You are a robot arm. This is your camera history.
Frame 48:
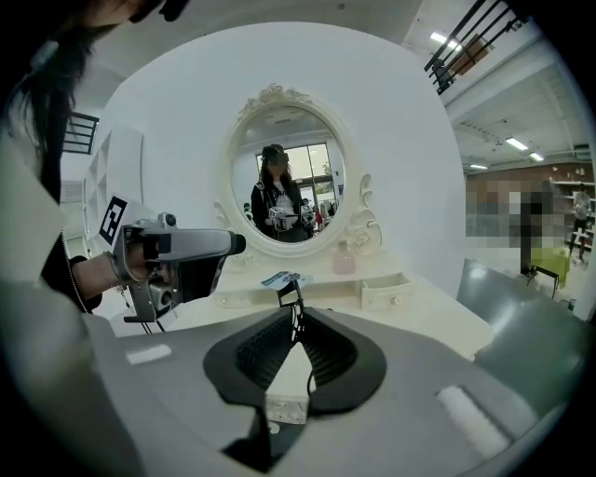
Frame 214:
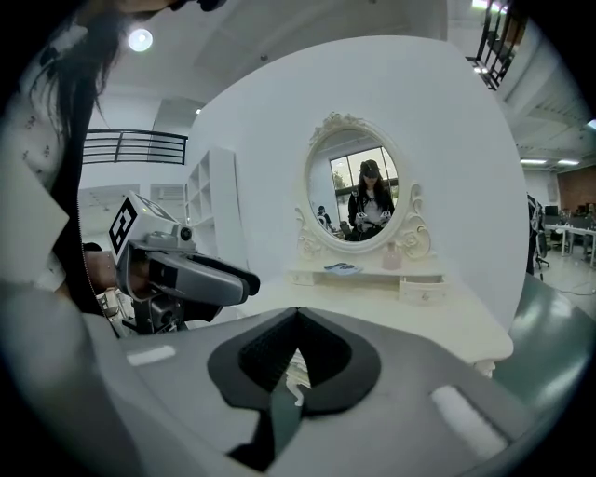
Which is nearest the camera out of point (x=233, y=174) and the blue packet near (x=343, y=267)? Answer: The blue packet near (x=343, y=267).
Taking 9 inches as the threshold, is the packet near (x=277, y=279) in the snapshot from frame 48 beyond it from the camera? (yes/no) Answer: Yes.
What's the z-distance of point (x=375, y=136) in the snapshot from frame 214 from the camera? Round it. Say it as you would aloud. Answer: Twenty inches.
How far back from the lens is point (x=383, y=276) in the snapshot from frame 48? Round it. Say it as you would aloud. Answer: Fifteen inches.
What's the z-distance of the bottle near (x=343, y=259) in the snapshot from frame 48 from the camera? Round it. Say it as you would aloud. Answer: Seventeen inches.
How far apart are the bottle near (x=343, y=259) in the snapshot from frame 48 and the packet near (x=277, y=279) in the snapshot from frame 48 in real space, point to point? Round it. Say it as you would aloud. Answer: Nine inches.
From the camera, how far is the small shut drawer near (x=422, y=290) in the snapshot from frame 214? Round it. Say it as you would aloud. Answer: Thirteen inches.
